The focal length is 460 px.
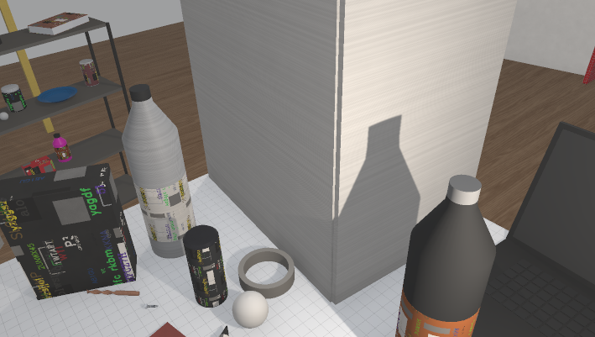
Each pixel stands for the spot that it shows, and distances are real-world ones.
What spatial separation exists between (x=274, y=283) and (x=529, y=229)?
0.441 m

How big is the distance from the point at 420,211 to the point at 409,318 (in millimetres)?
240

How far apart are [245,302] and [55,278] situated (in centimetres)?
32.4

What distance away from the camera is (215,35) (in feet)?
2.473

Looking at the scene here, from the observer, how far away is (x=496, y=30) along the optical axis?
0.648 m

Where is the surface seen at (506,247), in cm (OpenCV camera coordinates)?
(36.0, 13.7, 81.3)

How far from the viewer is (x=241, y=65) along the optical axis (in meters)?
0.711

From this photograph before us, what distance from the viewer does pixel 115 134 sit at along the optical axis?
2509mm

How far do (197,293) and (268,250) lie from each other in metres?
0.146

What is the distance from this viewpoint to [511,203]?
2.440 meters

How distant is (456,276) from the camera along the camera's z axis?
0.475 metres

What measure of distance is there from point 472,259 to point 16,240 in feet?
2.080

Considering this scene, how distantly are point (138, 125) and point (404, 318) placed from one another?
462 millimetres

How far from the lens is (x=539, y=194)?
78.1cm

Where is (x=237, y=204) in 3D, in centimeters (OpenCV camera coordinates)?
(-12.5, 7.4, 94.3)

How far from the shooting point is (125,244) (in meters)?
0.741

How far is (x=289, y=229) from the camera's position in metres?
0.768

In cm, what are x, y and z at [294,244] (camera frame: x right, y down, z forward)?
(-0.5, 12.6, 77.0)
